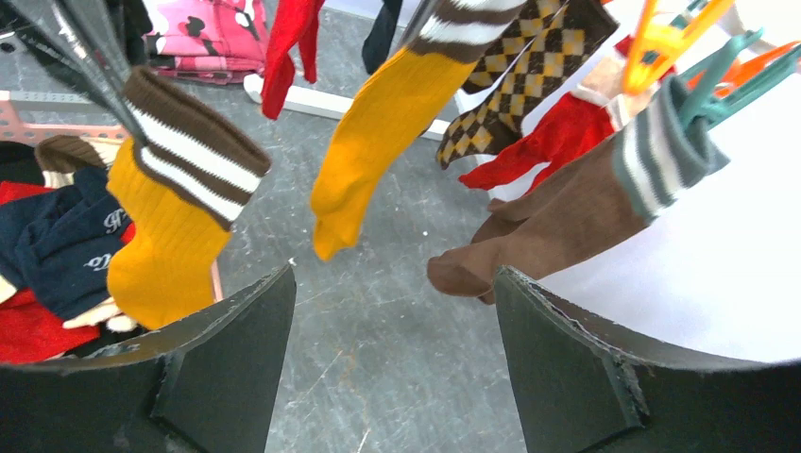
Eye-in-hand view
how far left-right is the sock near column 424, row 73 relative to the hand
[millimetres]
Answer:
15 millimetres to the right.
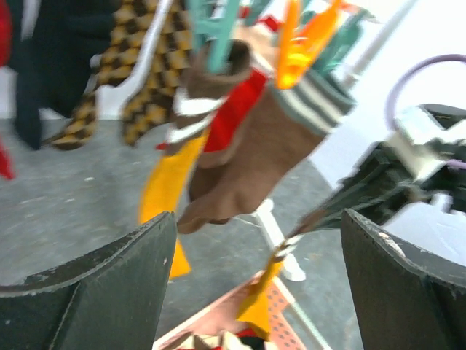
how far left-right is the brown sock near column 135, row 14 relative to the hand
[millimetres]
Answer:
158 millimetres to the left.
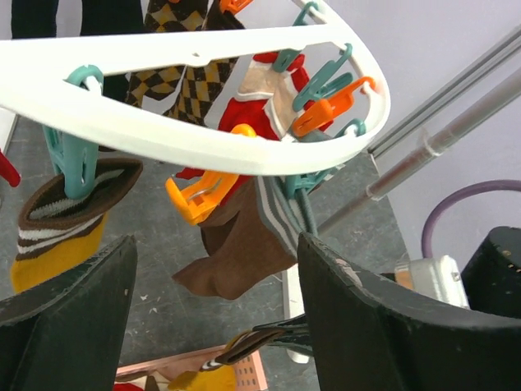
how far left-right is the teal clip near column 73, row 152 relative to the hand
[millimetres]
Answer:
59 millimetres to the left.
